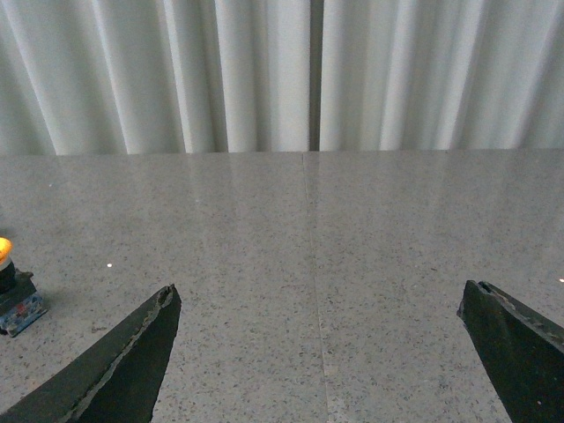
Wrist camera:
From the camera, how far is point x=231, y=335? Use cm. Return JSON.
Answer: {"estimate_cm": 28.8}
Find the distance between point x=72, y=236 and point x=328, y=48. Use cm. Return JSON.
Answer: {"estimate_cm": 47.5}
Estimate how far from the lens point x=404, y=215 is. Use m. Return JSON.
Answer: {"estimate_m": 0.446}
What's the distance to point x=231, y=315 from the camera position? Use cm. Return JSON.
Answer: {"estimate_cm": 30.7}
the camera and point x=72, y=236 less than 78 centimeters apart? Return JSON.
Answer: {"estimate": true}
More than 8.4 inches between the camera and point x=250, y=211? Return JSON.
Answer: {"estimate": true}
